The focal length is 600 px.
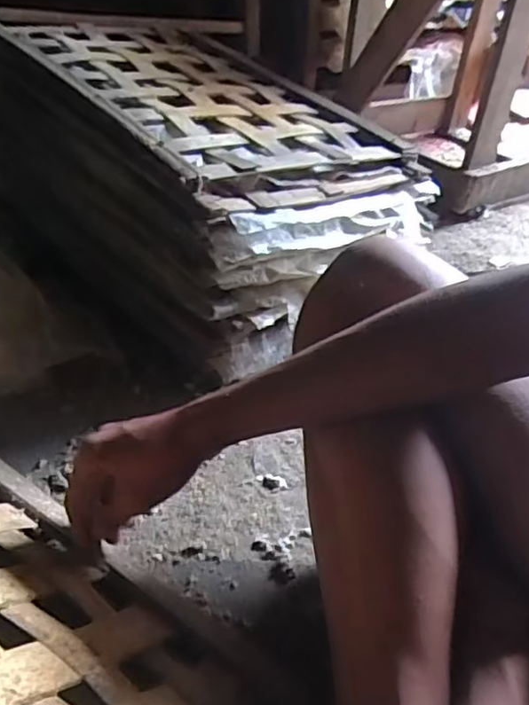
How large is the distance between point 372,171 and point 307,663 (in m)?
0.547

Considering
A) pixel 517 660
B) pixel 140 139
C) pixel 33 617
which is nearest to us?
pixel 517 660

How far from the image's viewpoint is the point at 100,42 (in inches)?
36.54

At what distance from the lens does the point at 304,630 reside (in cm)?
44.0

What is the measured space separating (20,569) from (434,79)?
164.7cm

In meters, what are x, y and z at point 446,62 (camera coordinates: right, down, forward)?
(0.484, -0.750, 1.658)

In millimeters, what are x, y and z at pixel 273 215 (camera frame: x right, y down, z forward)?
(12, -133, 626)

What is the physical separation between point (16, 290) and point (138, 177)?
0.181 meters

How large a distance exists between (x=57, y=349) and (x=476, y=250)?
0.732 m

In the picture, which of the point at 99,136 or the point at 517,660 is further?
the point at 99,136

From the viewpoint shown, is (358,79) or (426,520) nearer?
(426,520)

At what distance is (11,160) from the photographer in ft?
3.079

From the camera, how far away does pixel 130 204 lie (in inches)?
27.42

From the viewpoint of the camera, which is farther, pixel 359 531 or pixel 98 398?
pixel 98 398

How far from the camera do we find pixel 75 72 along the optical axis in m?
0.796

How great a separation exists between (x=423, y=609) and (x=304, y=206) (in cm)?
44.4

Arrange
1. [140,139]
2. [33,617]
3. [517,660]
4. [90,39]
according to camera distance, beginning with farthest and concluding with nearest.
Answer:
[90,39]
[140,139]
[33,617]
[517,660]

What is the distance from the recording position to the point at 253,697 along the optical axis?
1.251 feet

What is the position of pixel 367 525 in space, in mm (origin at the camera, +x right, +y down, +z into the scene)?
(69, 115, 382)

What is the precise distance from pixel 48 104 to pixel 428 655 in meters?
0.751

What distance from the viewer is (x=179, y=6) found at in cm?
137.5

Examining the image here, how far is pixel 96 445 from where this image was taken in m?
0.442

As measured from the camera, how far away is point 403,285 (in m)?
0.455
